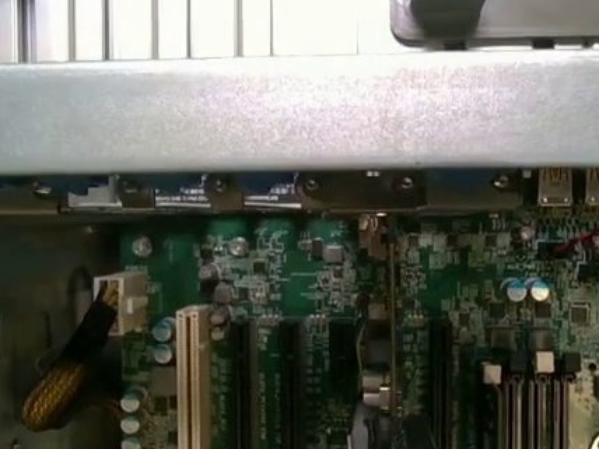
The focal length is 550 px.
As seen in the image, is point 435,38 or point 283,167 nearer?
point 283,167

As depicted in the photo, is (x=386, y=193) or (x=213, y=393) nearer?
(x=386, y=193)

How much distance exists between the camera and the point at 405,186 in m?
0.12

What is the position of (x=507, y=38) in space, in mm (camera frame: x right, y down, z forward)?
(92, -82, 234)

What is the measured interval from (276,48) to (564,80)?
195 mm

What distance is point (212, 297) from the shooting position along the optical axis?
0.784 feet

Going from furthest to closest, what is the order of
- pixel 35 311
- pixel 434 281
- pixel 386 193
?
pixel 434 281 > pixel 35 311 > pixel 386 193

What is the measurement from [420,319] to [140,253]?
0.401 ft

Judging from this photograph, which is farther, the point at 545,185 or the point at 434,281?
the point at 434,281

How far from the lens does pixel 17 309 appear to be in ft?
0.64

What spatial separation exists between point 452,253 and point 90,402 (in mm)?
158

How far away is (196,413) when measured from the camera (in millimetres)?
228

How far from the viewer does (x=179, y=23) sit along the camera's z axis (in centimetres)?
26.0

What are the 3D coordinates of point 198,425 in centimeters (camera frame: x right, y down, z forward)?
(-4.1, 8.2, 22.8)

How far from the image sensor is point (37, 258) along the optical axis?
0.20m

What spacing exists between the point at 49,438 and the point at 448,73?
0.658 ft

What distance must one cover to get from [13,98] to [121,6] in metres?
0.20

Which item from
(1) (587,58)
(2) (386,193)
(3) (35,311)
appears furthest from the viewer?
(3) (35,311)

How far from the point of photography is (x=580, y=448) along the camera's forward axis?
216 millimetres

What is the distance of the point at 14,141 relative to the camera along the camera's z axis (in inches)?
3.37

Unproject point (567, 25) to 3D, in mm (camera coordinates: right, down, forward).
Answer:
(117, -87, 229)

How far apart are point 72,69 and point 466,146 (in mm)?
58

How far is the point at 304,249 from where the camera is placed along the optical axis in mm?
233
